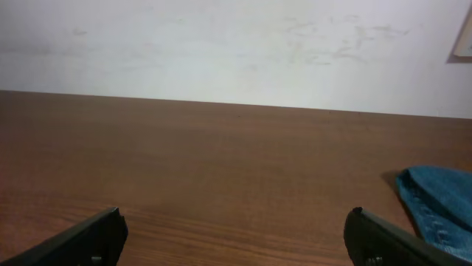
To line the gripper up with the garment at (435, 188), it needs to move two hundred sixty-five millimetres right.
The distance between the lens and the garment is three hundred thirteen millimetres.
